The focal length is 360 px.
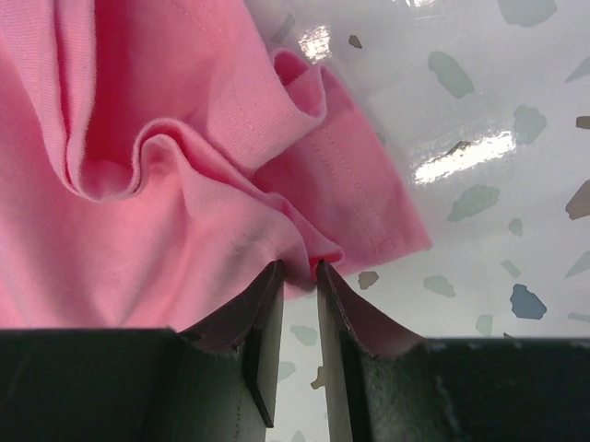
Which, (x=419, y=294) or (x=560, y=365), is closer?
(x=560, y=365)

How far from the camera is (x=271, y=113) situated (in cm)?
10.8

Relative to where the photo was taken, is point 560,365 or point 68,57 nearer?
point 560,365

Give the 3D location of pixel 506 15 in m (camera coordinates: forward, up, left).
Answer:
(0.114, 0.068, -0.065)

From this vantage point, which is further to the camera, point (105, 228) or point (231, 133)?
point (105, 228)

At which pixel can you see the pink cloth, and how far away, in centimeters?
(185, 184), 13.0 centimeters

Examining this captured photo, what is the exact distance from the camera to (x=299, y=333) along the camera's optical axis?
18.7 centimetres

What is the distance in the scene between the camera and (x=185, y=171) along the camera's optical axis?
12.6 centimetres

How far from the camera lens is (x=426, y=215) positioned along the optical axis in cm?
14.8

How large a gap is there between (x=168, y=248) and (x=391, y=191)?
0.303 ft

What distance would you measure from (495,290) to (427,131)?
0.078m

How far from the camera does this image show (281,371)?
0.663 ft

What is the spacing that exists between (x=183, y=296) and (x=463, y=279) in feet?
0.406

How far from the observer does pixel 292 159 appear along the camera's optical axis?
0.467 ft

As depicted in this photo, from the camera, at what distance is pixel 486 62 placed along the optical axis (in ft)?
0.396

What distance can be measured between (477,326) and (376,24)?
13.6cm

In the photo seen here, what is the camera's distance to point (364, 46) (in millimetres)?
124

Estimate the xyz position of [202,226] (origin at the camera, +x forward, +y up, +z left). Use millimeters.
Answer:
(143, 0, 39)
